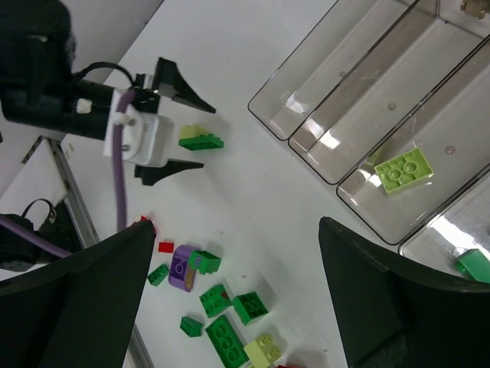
[request] Is the yellow-green lego at column 262, row 352 leftwards compared to the claw?
[reply] No.
[request] The green brick at column 203, row 261 sideways from the fingers: how far?
[reply] 52 millimeters to the left.
[request] How far apart are the jaw tips and the green lego at column 223, row 337?
[reply] 302 millimeters.
[request] What's the camera's distance to the yellow-green lego at column 262, row 352?
[reply] 342 millimeters.
[request] How far must the jaws travel forward to reach the level of the green brick at column 203, row 261?
[reply] 103 millimeters.
